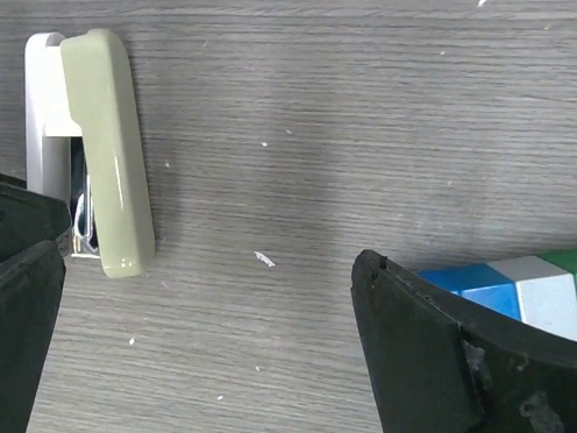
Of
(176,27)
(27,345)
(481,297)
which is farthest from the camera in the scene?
(176,27)

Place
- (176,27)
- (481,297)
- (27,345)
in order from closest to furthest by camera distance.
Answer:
(27,345) → (481,297) → (176,27)

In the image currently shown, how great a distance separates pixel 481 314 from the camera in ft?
0.333

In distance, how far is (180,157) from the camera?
0.223 metres

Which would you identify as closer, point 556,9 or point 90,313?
point 556,9

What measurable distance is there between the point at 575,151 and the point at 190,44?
0.164 m

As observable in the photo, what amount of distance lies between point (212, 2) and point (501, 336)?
182 mm

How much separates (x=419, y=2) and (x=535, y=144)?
74 millimetres

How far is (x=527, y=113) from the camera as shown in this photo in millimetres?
216

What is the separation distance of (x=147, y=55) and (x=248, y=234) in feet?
0.304

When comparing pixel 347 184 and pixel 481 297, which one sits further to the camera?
pixel 347 184

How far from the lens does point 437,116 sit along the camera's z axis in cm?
21.7

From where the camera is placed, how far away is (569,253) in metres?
0.216

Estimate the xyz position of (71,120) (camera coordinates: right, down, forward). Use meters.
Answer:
(-0.089, -0.040, 0.195)

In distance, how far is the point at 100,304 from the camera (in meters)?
0.233

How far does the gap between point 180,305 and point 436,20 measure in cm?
16.5

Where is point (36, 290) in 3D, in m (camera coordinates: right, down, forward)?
(-0.065, 0.019, 0.123)

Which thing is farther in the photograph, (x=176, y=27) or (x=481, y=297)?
(x=176, y=27)

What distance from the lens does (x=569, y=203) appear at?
220 mm

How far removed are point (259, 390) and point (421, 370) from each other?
0.145 m

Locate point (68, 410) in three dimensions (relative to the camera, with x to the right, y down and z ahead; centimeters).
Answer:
(-11.1, 9.8, 24.1)

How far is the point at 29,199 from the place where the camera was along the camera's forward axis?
0.181 m

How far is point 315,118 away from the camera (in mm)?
219
